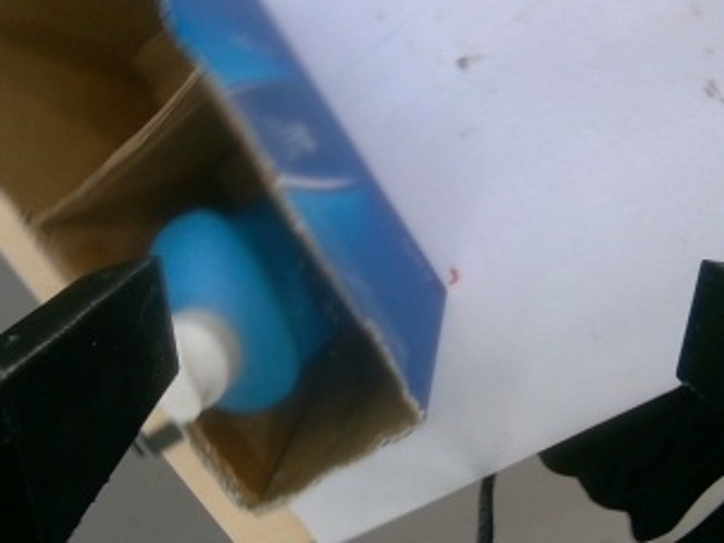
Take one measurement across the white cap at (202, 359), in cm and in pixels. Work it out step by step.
Physical size ≈ 3.4 cm
Opposite edges: (194, 417), (209, 314)
Size in the image = √((209 - 194)² + (417 - 314)²) = 104 px
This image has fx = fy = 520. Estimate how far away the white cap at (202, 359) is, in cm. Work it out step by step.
Distance from the camera = focal length × physical size / size in the image = 520 × 3.4 / 104 = 17.0 cm
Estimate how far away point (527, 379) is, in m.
0.355
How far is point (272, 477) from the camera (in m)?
0.239
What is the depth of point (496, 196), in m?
0.328
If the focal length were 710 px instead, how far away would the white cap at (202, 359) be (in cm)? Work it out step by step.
Distance from the camera = focal length × physical size / size in the image = 710 × 3.4 / 104 = 23.2 cm
